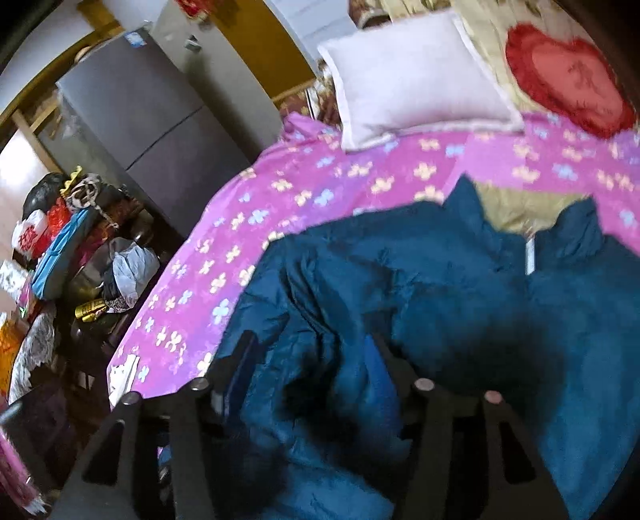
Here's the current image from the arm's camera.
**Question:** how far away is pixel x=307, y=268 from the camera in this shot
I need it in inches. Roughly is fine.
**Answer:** 9 inches

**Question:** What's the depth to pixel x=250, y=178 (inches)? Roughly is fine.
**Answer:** 22 inches

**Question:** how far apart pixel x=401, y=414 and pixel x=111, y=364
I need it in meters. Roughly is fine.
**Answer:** 0.71 meters

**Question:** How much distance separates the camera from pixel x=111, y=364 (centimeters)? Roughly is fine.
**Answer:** 46 centimeters

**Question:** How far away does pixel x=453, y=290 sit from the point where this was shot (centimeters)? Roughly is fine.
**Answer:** 15 centimeters

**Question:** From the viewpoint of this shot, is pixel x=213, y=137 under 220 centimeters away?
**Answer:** yes

